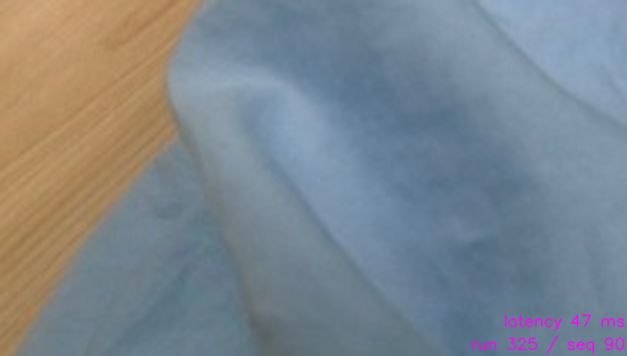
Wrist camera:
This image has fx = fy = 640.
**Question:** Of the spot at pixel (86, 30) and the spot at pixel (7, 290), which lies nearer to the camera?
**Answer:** spot at pixel (7, 290)

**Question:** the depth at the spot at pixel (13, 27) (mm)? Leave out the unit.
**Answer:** 226

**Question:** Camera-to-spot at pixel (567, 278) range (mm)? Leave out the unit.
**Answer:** 66

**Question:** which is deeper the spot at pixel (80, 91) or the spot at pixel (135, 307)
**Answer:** spot at pixel (80, 91)

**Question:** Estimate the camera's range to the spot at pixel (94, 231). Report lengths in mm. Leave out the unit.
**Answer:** 185

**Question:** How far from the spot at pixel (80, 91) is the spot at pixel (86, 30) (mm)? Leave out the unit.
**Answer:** 26

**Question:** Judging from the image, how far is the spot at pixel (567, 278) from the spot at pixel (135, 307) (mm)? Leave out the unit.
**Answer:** 128

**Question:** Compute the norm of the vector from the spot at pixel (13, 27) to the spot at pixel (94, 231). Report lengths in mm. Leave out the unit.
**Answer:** 85

